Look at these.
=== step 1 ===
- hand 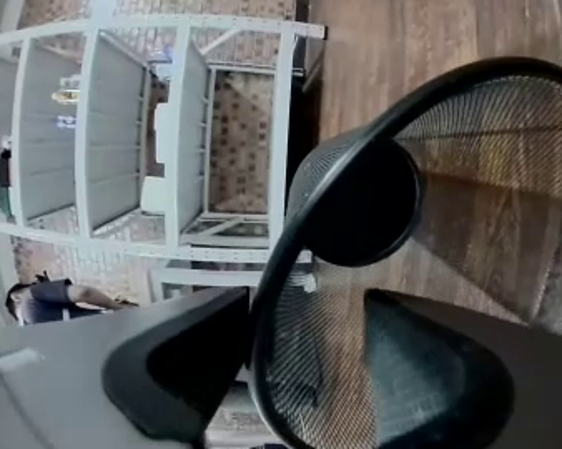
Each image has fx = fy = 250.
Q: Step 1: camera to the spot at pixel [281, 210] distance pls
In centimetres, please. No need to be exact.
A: 96
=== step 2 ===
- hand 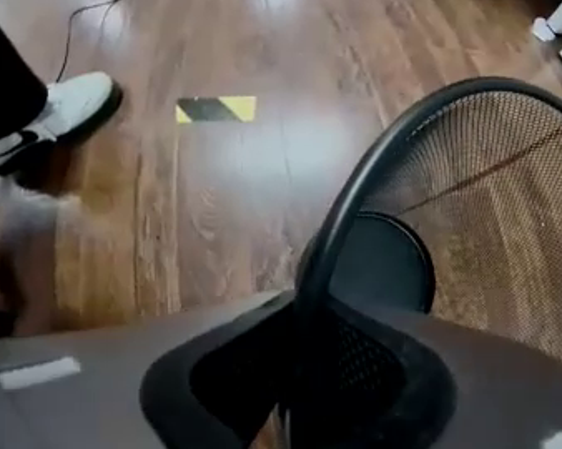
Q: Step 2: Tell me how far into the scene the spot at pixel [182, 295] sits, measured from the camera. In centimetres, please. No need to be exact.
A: 35
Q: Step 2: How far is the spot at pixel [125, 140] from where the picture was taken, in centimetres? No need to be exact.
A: 38
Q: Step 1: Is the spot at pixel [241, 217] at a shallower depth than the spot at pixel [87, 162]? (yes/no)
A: no
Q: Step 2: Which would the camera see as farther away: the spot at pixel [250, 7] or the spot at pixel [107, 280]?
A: spot at pixel [250, 7]
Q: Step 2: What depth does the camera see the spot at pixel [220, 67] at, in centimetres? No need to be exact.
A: 40
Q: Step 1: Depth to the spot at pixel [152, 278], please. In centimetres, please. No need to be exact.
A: 108
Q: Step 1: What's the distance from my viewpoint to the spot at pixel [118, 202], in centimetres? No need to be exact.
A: 124
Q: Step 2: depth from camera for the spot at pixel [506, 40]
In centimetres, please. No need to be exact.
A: 38
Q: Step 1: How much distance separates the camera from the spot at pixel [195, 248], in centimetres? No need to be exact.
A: 99
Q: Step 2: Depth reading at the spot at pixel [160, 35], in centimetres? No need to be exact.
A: 42
